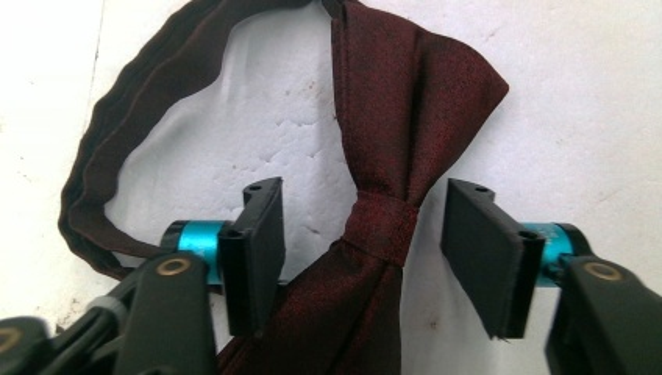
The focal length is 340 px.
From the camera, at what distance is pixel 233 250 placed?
65 millimetres

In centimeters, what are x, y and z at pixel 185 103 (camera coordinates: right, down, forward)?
(-5.1, -2.9, 11.8)

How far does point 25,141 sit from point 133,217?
50 millimetres

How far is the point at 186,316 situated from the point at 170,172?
7.7 cm

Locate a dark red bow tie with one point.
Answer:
[409, 110]

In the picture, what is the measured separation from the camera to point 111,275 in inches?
3.65

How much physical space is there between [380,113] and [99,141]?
87mm

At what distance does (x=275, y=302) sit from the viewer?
7.7 centimetres

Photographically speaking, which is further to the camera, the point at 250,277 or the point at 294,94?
the point at 294,94

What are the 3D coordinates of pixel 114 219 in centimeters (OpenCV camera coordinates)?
(-7.4, 1.1, 11.5)

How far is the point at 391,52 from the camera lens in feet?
0.302

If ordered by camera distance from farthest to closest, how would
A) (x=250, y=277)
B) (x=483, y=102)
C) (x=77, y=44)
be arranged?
(x=77, y=44) → (x=483, y=102) → (x=250, y=277)

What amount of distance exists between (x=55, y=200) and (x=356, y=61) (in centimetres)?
11.3

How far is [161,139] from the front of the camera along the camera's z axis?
11.7cm

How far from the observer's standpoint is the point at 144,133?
0.373ft

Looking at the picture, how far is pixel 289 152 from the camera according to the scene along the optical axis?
11.4 cm

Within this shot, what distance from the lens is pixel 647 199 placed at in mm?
107

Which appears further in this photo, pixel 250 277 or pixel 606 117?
pixel 606 117
